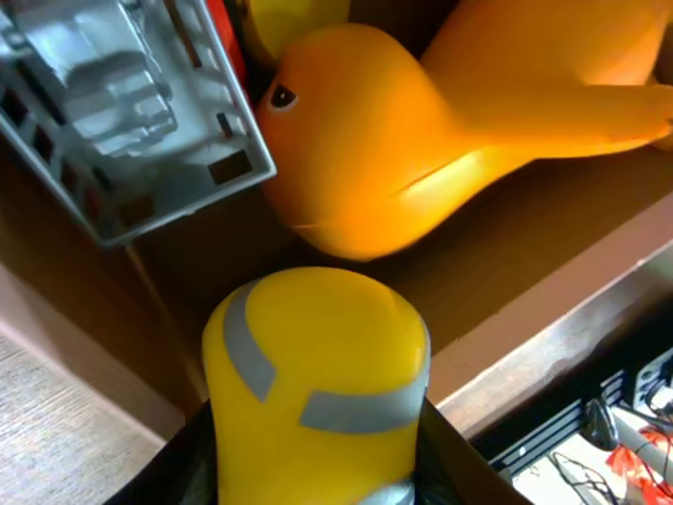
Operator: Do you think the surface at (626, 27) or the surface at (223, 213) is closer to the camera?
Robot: surface at (626, 27)
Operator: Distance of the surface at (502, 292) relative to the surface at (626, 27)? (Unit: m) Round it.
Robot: 0.08
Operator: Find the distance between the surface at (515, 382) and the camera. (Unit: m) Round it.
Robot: 0.36
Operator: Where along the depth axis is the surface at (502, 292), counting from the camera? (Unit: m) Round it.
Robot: 0.15
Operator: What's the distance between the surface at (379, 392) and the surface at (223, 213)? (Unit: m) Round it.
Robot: 0.12
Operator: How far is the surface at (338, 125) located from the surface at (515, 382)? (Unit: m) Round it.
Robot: 0.31
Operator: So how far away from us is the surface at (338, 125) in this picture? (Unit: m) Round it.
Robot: 0.11
